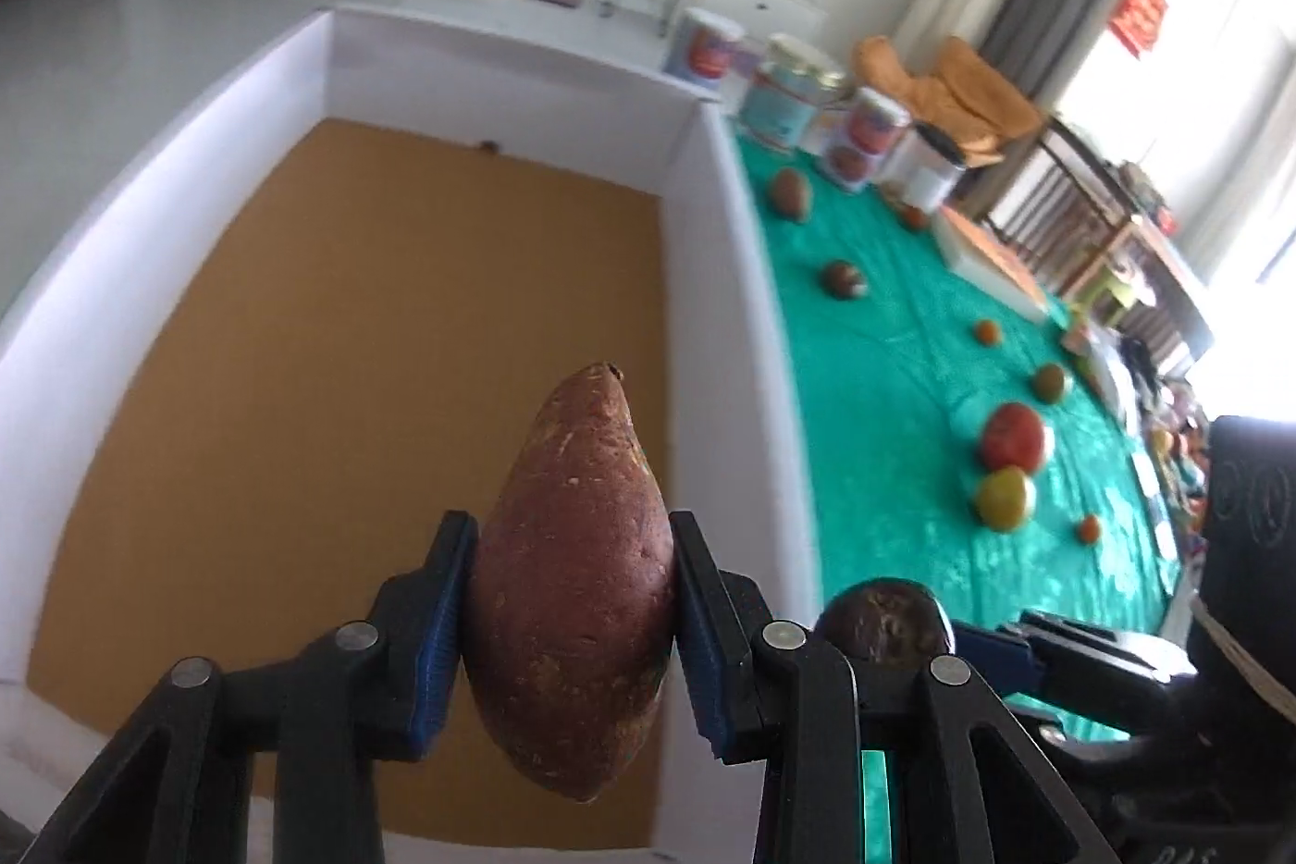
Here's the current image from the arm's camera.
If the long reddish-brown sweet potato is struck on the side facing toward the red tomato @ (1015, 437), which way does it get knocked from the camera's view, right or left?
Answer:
Left
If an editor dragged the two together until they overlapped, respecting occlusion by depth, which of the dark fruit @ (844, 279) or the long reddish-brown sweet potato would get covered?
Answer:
The dark fruit
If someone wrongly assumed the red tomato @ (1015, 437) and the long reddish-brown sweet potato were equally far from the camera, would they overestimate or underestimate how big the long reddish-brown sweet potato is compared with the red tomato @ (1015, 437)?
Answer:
Overestimate
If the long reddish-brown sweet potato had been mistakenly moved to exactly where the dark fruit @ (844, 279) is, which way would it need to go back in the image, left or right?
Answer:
Left
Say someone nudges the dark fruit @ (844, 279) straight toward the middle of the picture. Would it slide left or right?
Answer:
Left
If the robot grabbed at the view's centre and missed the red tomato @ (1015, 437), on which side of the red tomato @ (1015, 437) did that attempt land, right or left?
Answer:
Left
